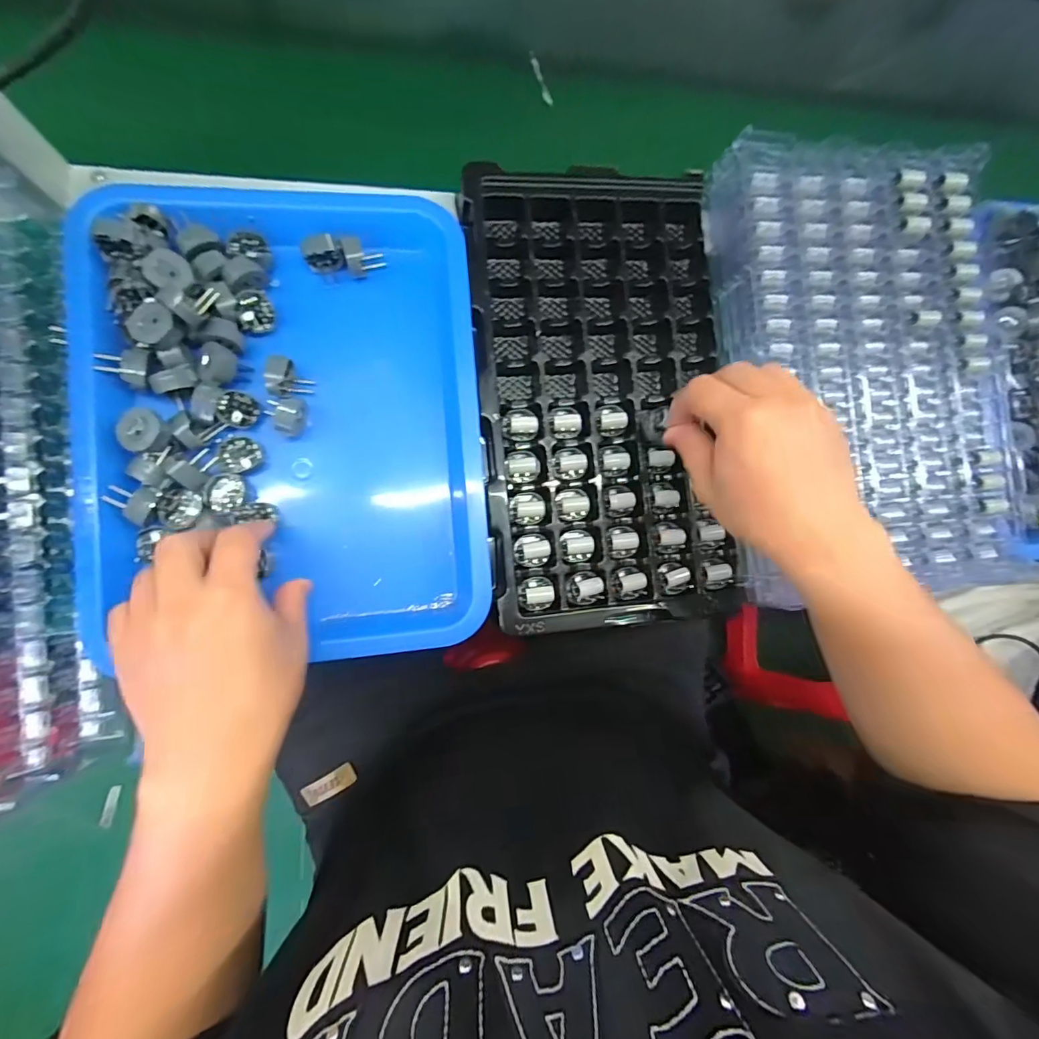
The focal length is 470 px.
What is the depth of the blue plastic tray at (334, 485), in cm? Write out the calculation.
Opposite edges: (310, 192), (313, 660)
Real size ≈ 34.2 cm
Apparent size = sqrt((313 - 310)^2 + (660 - 192)^2) = 468 px
Distance from the camera = focal length * real size / apparent size = 470 * 34.2 / 468 = 34.3 cm
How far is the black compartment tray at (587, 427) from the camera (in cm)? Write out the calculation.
Opposite edges: (578, 172), (617, 626)
Real size ≈ 36.6 cm
Apparent size = sqrt((617 - 578)^2 + (626 - 172)^2) = 456 px
Distance from the camera = focal length * real size / apparent size = 470 * 36.6 / 456 = 37.7 cm
